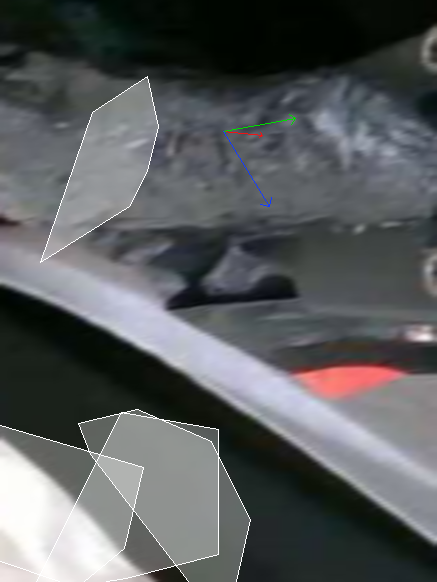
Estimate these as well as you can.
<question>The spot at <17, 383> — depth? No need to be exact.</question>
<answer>roughly 60 centimetres</answer>
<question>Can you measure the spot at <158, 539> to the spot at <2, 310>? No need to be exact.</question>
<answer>roughly 35 centimetres</answer>
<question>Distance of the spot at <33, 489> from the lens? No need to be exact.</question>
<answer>roughly 47 centimetres</answer>
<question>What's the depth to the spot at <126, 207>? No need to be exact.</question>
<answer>roughly 12 centimetres</answer>
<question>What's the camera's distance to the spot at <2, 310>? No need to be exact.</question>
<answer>roughly 73 centimetres</answer>
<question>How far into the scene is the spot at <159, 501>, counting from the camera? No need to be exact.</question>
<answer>roughly 47 centimetres</answer>
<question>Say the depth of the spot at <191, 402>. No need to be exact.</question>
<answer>roughly 56 centimetres</answer>
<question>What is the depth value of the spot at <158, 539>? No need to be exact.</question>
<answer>roughly 44 centimetres</answer>
